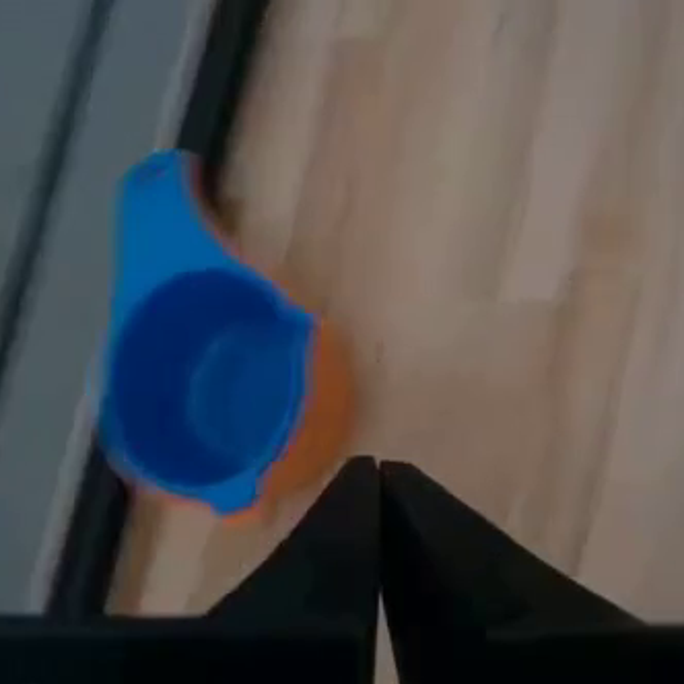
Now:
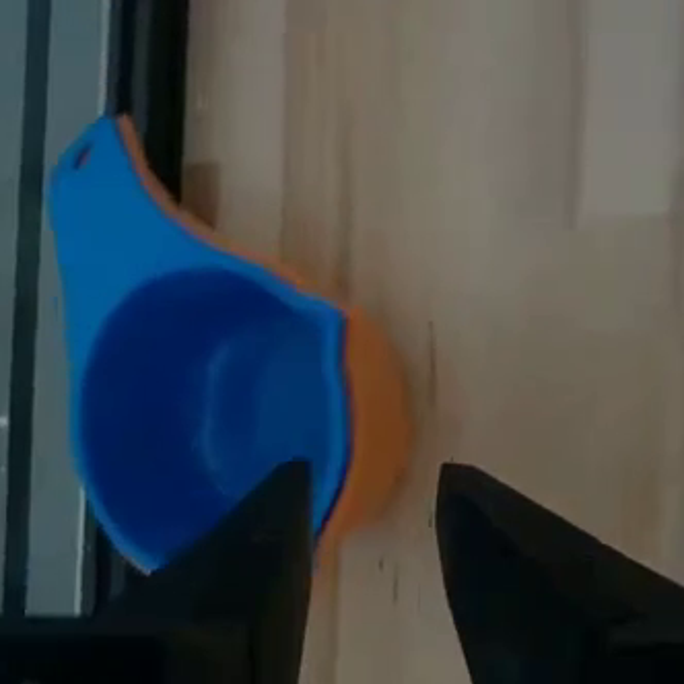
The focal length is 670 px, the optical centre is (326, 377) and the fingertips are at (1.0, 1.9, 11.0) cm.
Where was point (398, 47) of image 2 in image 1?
[397, 146]
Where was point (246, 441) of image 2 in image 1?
[224, 409]
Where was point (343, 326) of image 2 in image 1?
[314, 335]
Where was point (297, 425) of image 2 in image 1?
[263, 404]
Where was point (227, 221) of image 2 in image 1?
[246, 244]
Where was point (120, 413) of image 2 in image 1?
[138, 372]
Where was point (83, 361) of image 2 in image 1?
[121, 325]
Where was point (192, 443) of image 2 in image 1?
[184, 407]
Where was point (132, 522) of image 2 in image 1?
[145, 455]
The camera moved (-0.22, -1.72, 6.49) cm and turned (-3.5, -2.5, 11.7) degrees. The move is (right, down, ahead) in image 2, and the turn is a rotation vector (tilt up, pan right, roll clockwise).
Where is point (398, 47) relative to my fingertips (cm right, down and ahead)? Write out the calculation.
Same point in image 1: (397, 146)
Lens distortion: small
With the camera's turn undone = (397, 146) rotated by (3.5, 2.5, -11.7) degrees = (375, 85)
Parallax in y = 85 − 47 = 38 px
Pixels from centre = 85 − 377 = -292 px
Depth = (focal length × move down − pixels from centre × move ahead) / parallax = (670 × (-1.72) − (-292) × 6.49) / 38 = (-1152.4 − (-1895.08)) / 38 = 742.68 / 38 = 19.5 cm
Right of the camera = (x − centre x) × depth / focal length = (398 − 326) × 19.5 / 670 = 2.1 cm
Down from the camera = (y − centre y) × depth / focal length = (47 − 377) × 19.5 / 670 = -9.6 cm
Offset = (right, down, depth) − fingertips = (2.1, -9.6, 19.5) − (1.0, 1.9, 11.0) = (1.1, -11.5, 8.5) cm
Would the fingertips close on that exact spot? no
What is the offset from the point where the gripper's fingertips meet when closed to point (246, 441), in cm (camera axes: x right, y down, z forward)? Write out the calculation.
Same point in image 1: (224, 409)
Lens distortion: small
With the camera's turn undone = (224, 409) rotated by (3.5, 2.5, -11.7) degrees = (258, 385)
Parallax in y = 385 − 441 = -56 px
Pixels from centre = 385 − 377 = 8 px
Depth = (focal length × move down − pixels from centre × move ahead) / parallax = (670 × (-1.72) − 8 × 6.49) / (-56) = (-1152.4 − 51.92) / (-56) = -1204.32 / (-56) = 21.5 cm
Right of the camera = (x − centre x) × depth / focal length = (246 − 326) × 21.5 / 670 = -2.6 cm
Down from the camera = (y − centre y) × depth / focal length = (441 − 377) × 21.5 / 670 = 2.1 cm
Offset = (right, down, depth) − fingertips = (-2.6, 2.1, 21.5) − (1.0, 1.9, 11.0) = (-3.6, 0.2, 10.5) cm
Would the fingertips close on that exact spot? no
